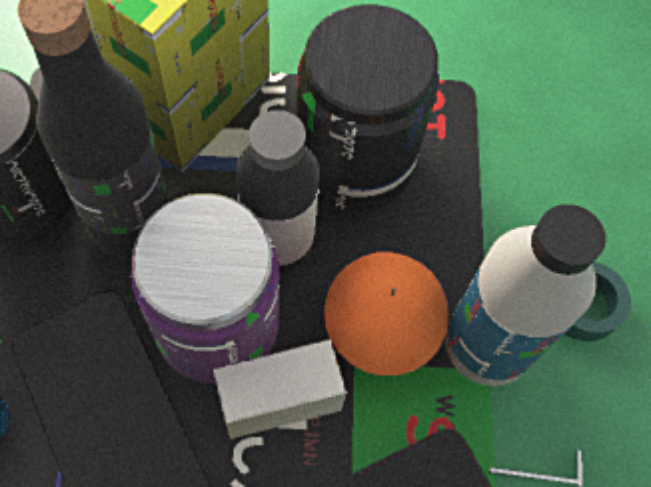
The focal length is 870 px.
Query: Next, the distance between the block at column 280, row 388 and the jar at column 206, row 284. (in cm)
Result: 8.9
Query: Less than 40 centimeters from the camera: is that where point column 388, row 46 is? Answer yes or no.
Result: No
Query: The jar at column 206, row 284 and point column 400, row 470: which of them is farther from the lens?
Result: point column 400, row 470
Query: How far does the bottle at column 280, row 184 lie from the point of view of this shot (cm)?
Result: 47.3
Query: The block at column 280, row 388 is how far from the camera (cm)?
Result: 49.9
Query: Tell me the distance from the camera to point column 250, row 214. (in cm)
Result: 46.3
Query: Tell me how far it is between the bottle at column 280, row 184 and point column 246, row 368. (in cm)
Result: 11.0
Query: How far is point column 534, row 266 from where the picture was taken (cm)?
Result: 42.4
